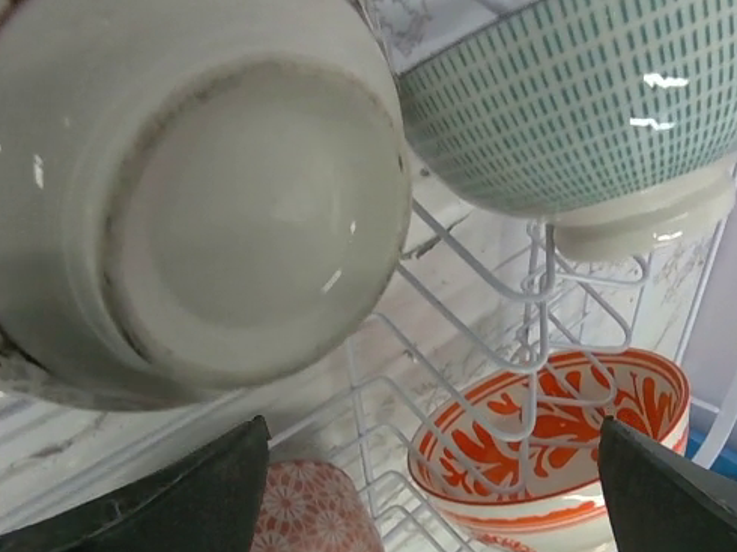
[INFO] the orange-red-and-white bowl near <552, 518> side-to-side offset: 3.9 cm to the right
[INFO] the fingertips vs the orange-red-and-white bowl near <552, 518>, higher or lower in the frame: higher
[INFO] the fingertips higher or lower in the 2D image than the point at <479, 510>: higher
